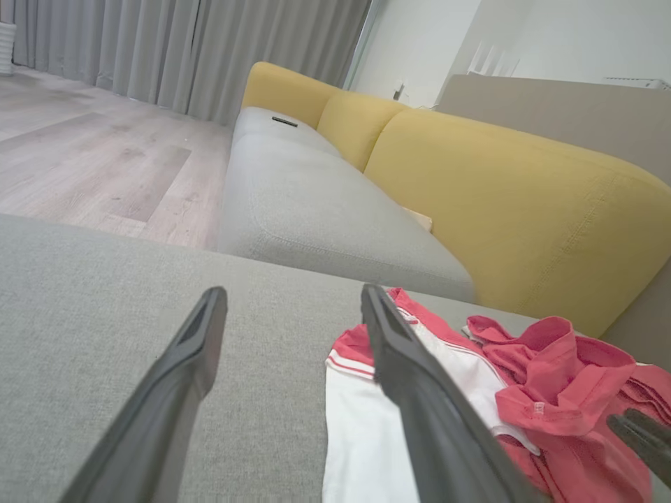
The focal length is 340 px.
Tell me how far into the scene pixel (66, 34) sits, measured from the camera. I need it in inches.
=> Pixel (66, 34) sits about 110.0 in away.
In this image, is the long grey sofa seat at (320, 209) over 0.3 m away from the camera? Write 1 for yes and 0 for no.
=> 1
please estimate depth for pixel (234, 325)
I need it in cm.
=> 29.4 cm.
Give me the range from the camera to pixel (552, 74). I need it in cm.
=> Pixel (552, 74) sits about 161.6 cm away.
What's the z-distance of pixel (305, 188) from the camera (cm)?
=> Around 87.7 cm.
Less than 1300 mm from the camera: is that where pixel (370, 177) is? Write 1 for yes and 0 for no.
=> 0
